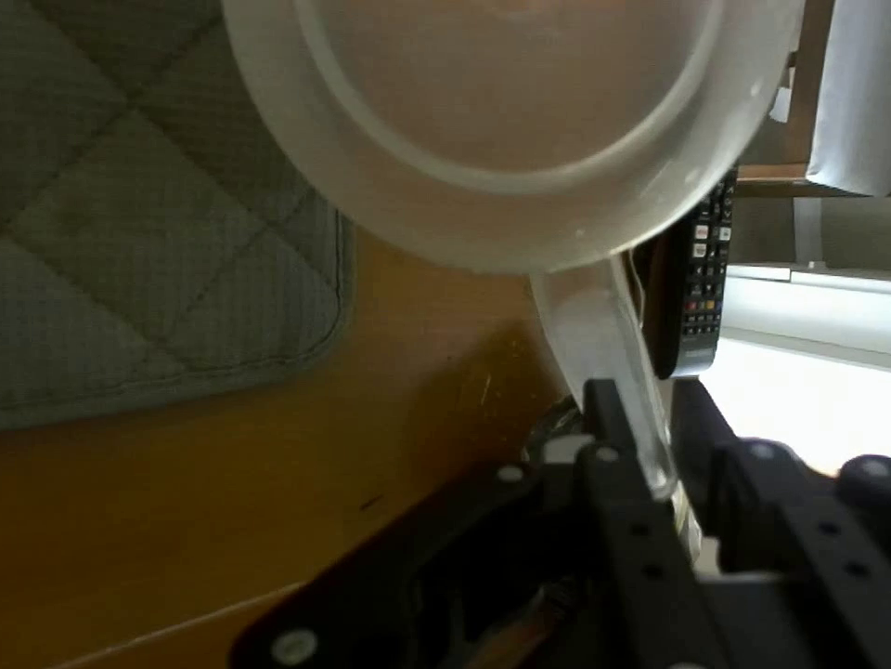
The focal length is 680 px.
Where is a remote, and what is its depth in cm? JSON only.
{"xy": [703, 288], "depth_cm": 39.1}
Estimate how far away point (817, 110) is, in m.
1.366
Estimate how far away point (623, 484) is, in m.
0.114
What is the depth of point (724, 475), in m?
0.127
